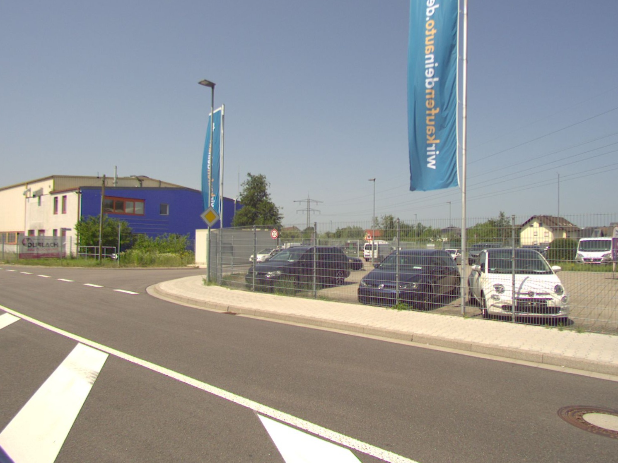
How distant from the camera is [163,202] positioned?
143 feet

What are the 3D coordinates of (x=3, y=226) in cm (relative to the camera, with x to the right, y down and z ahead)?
(-3935, -69, 5313)

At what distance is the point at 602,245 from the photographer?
27.6 m

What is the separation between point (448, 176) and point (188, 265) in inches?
1138

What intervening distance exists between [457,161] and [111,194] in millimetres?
37523

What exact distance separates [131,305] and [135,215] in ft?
108

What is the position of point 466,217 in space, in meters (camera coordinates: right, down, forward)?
(3.26, -0.28, 8.55)

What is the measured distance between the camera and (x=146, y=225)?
42.2m

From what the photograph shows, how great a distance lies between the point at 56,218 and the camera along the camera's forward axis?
41.1 m

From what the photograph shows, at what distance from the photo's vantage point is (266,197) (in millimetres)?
48881

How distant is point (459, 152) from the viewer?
364 inches

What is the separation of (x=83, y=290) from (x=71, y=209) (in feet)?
93.8

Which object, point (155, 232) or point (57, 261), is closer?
point (57, 261)

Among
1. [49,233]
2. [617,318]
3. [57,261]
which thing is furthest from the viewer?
[49,233]

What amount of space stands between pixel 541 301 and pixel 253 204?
41.4 m

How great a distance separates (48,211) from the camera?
42.6 m

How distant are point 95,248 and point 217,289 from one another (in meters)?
26.7

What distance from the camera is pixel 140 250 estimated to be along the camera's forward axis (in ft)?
124

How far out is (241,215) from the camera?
4749 centimetres

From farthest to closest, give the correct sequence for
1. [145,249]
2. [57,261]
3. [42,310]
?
[145,249]
[57,261]
[42,310]

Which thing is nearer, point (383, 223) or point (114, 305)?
point (383, 223)

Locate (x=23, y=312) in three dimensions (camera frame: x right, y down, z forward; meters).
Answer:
(-6.43, 1.77, 9.31)

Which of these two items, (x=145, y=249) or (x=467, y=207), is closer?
(x=467, y=207)
